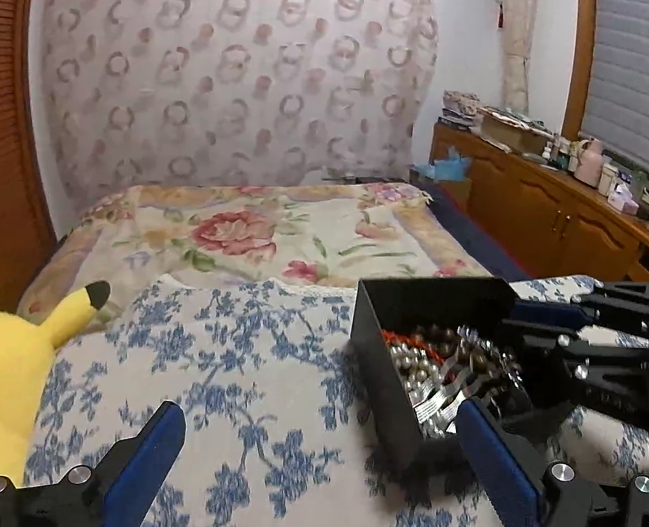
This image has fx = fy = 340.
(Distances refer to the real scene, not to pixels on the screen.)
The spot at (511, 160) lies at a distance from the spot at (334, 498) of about 1.79 meters.
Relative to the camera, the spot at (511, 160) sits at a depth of 1.50 meters.
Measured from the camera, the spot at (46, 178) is 1.50 meters away.
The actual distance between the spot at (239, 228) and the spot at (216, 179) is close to 1.02 meters.
